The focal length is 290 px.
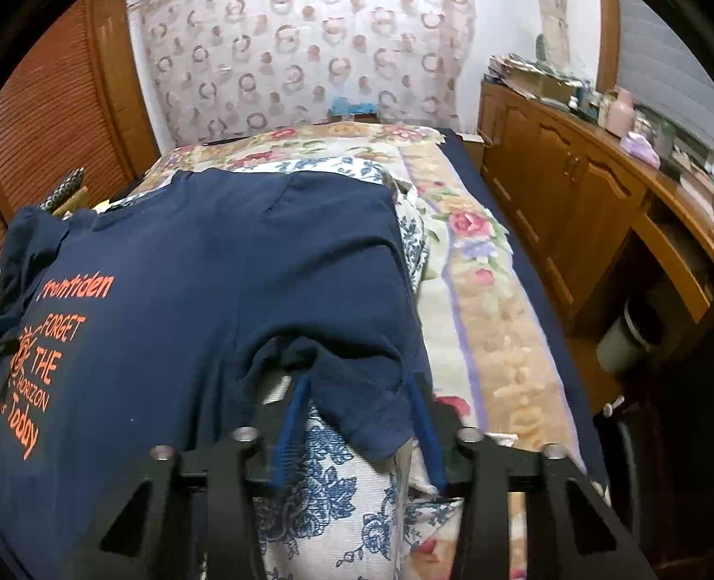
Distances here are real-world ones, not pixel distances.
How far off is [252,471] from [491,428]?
40.0cm

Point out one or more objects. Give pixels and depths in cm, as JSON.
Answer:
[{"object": "wooden cabinet", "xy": [571, 183], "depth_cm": 89.4}]

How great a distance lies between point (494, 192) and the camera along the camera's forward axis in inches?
65.82

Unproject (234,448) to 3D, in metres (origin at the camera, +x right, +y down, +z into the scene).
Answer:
(-0.033, 0.041, 0.065)

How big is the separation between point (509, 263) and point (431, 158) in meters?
0.553

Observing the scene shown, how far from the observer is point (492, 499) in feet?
0.156

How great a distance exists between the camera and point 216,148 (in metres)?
1.186

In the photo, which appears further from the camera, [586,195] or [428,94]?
[428,94]

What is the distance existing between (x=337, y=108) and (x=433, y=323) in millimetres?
1697

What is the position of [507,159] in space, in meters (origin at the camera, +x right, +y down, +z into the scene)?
(0.858, -0.767, 1.426)

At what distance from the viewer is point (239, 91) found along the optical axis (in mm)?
1567

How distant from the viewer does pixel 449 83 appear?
1.516m

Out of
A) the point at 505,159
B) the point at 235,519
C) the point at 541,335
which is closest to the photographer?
the point at 235,519

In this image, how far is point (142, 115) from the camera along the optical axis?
1.435m

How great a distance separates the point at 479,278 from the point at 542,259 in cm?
90.6

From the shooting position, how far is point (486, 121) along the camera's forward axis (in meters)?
1.588

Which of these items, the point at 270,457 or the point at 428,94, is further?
the point at 428,94

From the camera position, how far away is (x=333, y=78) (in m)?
1.554
